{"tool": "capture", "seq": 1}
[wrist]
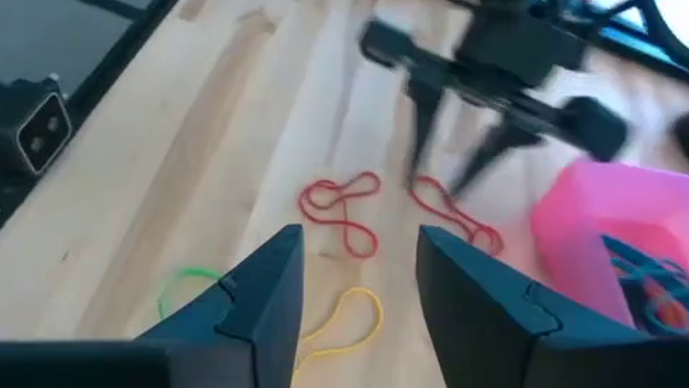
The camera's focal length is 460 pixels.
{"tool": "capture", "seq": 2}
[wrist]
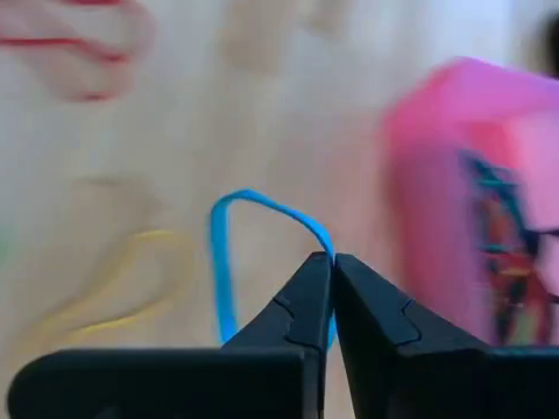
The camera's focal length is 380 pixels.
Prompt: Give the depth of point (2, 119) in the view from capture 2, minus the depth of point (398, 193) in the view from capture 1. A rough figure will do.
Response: -21 centimetres

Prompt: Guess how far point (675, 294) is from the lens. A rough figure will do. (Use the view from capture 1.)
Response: About 39 centimetres

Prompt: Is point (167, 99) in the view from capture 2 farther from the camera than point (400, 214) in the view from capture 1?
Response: Nope

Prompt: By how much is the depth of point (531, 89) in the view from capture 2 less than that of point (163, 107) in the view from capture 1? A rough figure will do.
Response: 8 centimetres

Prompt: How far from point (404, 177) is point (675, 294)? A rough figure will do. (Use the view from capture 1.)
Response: About 24 centimetres

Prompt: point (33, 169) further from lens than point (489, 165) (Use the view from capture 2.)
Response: Nope

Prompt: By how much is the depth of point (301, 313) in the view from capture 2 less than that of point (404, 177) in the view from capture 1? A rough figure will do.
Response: 33 centimetres

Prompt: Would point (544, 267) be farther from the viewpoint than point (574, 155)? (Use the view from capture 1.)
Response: Nope

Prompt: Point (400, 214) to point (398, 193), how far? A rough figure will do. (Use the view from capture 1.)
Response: About 2 centimetres

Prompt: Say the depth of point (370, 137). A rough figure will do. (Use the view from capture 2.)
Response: About 27 centimetres

